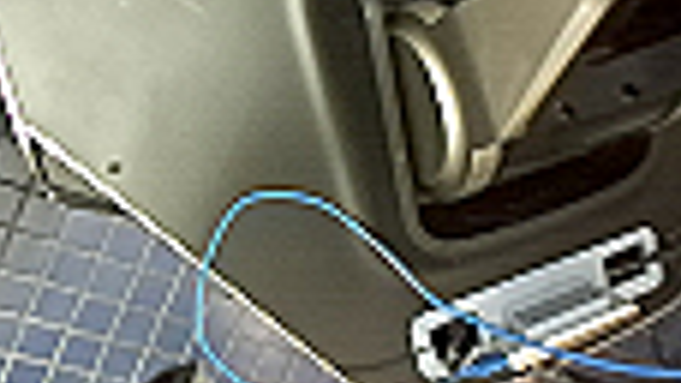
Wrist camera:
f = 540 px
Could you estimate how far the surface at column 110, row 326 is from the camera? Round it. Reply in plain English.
The depth is 0.66 m.
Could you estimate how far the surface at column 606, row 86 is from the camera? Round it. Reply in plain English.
The depth is 0.27 m.
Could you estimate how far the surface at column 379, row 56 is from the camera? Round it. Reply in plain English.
The depth is 0.32 m.
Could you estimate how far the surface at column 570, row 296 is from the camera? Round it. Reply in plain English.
The depth is 0.44 m.
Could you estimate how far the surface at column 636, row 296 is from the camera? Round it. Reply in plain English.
The depth is 0.47 m.
